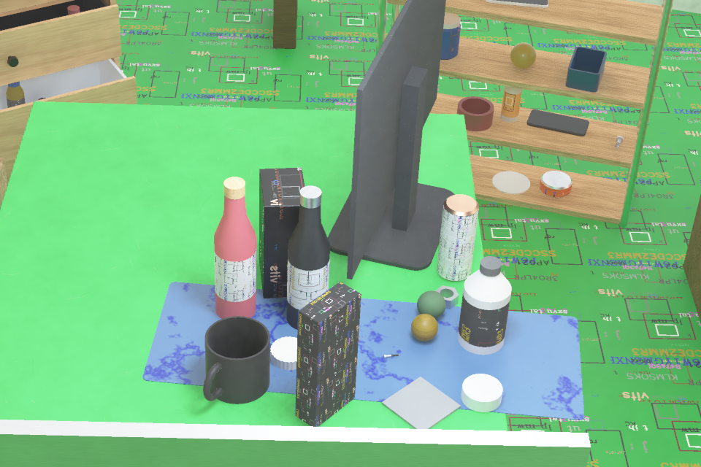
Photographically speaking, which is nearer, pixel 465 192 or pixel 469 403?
pixel 469 403

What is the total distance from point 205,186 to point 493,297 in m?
0.595

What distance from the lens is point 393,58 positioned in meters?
1.959

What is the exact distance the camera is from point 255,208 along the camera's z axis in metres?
2.270

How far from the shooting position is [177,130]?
8.000 ft

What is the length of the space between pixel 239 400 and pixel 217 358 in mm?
78

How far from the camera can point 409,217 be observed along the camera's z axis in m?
2.218

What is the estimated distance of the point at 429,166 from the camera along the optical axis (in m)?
2.387

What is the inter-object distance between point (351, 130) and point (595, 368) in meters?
1.071

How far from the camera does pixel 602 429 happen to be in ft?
10.077

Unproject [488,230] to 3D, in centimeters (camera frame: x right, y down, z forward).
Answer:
(36.1, -0.7, 362.6)

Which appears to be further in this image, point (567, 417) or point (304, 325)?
point (567, 417)

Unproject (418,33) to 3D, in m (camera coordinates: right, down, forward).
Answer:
(0.102, -0.303, 2.103)

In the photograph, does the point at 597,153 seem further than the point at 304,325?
Yes

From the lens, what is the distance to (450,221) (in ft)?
6.803

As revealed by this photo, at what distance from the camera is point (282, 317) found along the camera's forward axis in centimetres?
205.9

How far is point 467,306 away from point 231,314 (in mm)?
347
